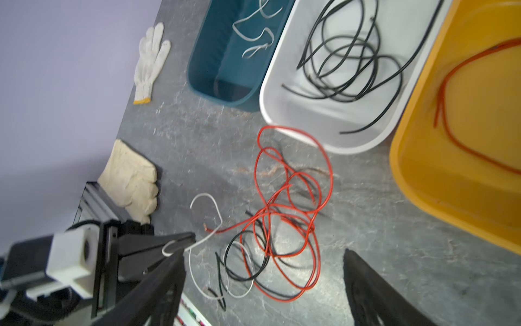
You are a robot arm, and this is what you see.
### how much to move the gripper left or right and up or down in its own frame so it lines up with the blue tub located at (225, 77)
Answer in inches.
Left: 2.8 in, then up: 2.2 in.

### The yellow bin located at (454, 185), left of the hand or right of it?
Right.

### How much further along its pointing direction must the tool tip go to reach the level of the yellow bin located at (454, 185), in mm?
Around 100 mm.

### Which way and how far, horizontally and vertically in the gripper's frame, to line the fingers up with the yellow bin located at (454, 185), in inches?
Right: 8.3 in, then down: 1.1 in.

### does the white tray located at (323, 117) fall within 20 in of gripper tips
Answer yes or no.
Yes.

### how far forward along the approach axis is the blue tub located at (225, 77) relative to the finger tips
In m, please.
Around 0.334 m.

